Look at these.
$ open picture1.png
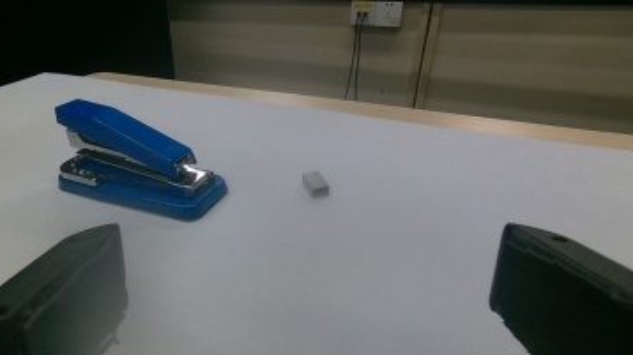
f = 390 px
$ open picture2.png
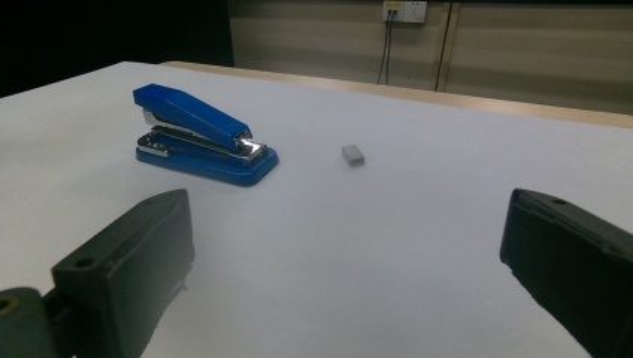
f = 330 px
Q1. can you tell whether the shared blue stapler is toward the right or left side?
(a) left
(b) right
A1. (a) left

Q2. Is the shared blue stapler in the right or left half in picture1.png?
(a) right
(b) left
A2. (b) left

